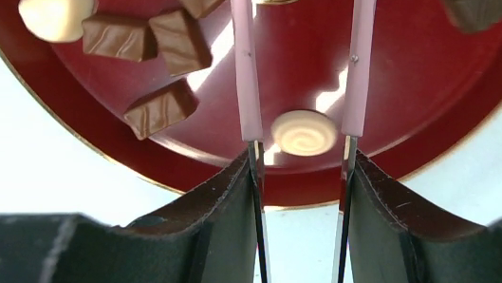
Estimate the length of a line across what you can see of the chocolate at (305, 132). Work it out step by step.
True span ≈ 2.7 cm
Edges: (305, 109), (305, 156)
Span in the image = 156 − 109 = 47 px
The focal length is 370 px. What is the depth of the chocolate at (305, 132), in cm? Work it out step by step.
Distance = focal length × true span ÷ span in the image = 370 × 2.7 ÷ 47 = 21.3 cm
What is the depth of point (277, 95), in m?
0.221
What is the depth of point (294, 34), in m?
0.209
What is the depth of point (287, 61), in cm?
21.5
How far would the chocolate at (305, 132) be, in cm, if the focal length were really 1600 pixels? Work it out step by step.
Distance = focal length × true span ÷ span in the image = 1600 × 2.7 ÷ 47 = 91.9 cm
